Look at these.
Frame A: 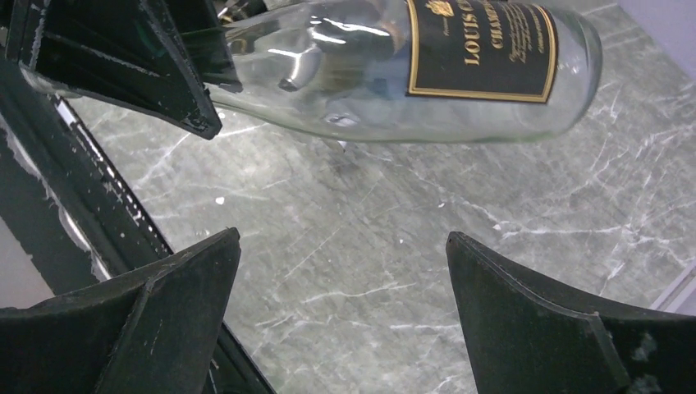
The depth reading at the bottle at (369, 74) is 18 cm.
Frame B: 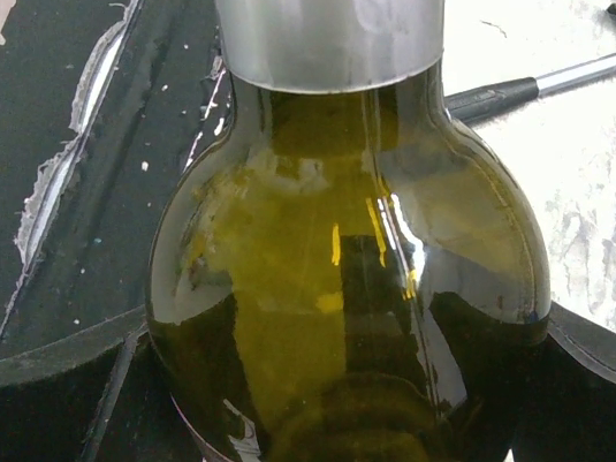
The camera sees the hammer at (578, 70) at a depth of 25 cm.
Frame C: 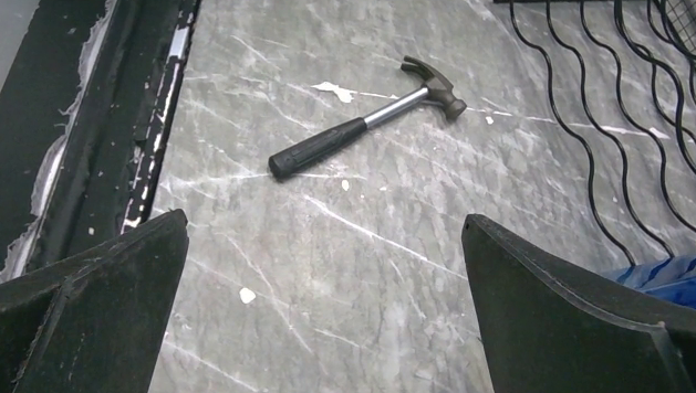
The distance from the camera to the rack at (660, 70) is 47 cm.
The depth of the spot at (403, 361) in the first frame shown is 40 cm.
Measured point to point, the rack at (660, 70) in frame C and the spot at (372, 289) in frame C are 37 cm apart.
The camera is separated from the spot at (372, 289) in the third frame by 34 cm.
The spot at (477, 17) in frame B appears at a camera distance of 27 cm.
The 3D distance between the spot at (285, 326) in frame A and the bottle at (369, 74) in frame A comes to 31 cm.
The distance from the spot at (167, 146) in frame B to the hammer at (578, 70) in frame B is 22 cm.
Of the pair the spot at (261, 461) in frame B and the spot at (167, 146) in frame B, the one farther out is the spot at (167, 146) in frame B.
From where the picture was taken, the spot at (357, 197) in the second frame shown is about 7 cm away.
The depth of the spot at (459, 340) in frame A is 41 cm.
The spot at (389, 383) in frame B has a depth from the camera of 7 cm.
